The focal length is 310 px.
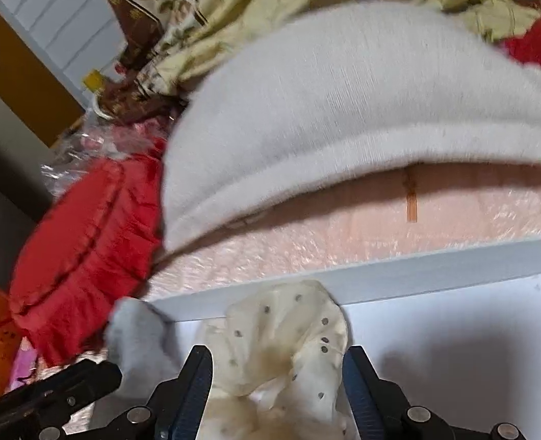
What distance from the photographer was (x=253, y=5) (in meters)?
0.589

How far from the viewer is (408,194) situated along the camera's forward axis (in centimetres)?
22.4

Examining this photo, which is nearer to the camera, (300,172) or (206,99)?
(300,172)

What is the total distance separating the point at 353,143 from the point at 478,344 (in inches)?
5.58

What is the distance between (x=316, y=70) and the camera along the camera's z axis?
21.1cm

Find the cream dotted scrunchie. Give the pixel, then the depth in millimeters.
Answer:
[280,402], 133 millimeters

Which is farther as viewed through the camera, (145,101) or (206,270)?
(145,101)

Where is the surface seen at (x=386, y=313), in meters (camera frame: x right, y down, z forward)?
(0.068, 0.053, 0.170)

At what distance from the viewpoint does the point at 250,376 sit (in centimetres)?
14.8

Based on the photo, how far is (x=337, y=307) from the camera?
0.187 m

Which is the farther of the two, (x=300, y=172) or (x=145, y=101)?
(x=145, y=101)

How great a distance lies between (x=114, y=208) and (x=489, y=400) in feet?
1.120

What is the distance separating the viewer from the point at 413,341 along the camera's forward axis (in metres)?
0.150

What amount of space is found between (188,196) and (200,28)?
60.3cm

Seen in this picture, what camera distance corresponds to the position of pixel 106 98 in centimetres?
73.0

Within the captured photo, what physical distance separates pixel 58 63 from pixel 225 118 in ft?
3.547

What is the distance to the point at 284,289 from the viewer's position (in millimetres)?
177

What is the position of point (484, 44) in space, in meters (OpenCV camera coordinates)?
(0.157, -0.142, 0.170)
